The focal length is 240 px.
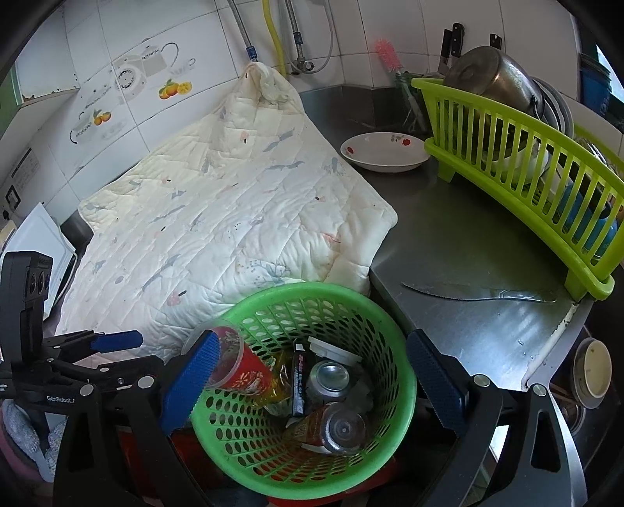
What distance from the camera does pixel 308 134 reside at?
49.4 centimetres

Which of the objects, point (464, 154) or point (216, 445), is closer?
point (216, 445)

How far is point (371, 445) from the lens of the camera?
8.30 inches

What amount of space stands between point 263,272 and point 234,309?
68mm

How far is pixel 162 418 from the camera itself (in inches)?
2.20

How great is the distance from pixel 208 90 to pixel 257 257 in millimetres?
563

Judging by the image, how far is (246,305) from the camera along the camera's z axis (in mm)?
316

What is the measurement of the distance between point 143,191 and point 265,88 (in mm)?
461

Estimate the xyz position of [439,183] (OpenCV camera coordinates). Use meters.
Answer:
(0.228, -0.146, 0.366)

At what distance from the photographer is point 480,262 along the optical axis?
0.810 feet

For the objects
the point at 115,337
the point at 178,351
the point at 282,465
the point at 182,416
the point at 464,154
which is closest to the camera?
the point at 182,416

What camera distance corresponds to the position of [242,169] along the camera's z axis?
51.5 centimetres

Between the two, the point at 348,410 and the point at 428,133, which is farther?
the point at 428,133

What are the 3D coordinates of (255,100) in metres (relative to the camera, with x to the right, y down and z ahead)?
(-0.138, -0.406, 0.478)

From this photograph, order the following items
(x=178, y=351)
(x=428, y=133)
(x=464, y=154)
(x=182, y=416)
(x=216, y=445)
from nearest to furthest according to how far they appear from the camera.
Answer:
(x=182, y=416)
(x=216, y=445)
(x=464, y=154)
(x=178, y=351)
(x=428, y=133)

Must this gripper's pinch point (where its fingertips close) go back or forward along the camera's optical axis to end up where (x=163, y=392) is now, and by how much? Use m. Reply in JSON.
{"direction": "back", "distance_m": 0.065}

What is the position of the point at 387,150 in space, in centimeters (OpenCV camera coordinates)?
(16.5, -24.9, 45.9)

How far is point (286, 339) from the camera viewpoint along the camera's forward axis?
39.0cm

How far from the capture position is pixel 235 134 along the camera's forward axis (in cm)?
50.7

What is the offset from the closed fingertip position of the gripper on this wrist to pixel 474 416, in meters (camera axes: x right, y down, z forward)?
(0.048, 0.009, -0.080)

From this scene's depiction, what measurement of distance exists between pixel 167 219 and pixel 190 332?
275mm

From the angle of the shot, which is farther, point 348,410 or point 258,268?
point 258,268

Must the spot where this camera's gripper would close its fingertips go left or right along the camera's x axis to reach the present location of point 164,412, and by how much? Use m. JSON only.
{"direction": "left", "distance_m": 0.050}

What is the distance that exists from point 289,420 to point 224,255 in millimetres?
300

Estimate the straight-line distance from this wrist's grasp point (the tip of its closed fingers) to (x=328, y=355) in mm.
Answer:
221

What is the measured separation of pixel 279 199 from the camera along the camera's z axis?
39.3 centimetres

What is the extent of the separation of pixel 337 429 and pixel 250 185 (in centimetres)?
44.2
